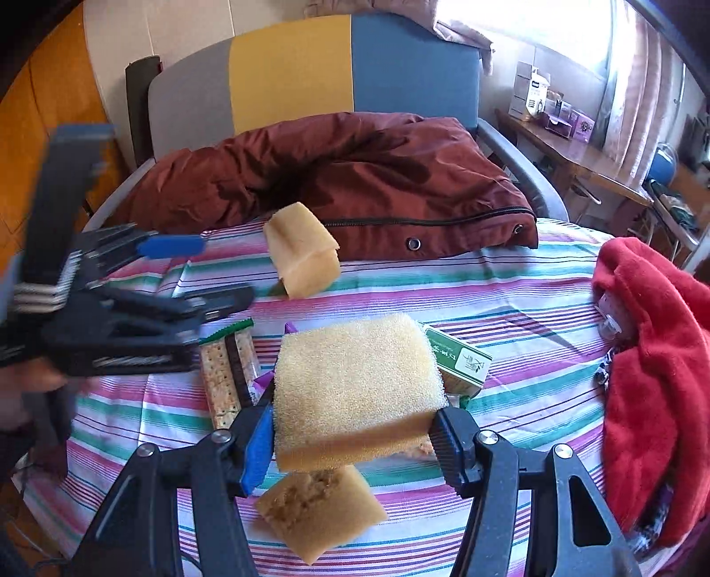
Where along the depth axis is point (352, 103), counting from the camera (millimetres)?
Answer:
616 millimetres
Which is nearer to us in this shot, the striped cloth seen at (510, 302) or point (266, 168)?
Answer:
the striped cloth seen at (510, 302)
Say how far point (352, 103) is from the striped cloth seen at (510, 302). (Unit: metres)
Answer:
0.710 metres
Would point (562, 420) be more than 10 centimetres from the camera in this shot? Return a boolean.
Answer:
true
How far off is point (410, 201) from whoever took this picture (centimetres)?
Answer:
27.8 centimetres
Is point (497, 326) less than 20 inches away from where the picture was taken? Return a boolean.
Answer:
true
